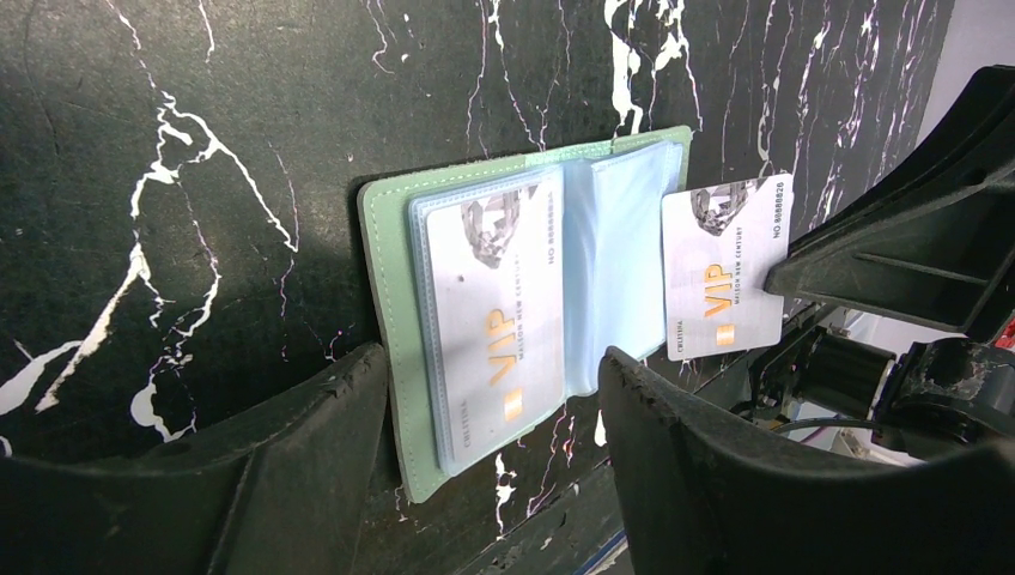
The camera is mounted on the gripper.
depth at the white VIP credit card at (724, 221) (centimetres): 21.6
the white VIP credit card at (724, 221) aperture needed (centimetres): 4.7
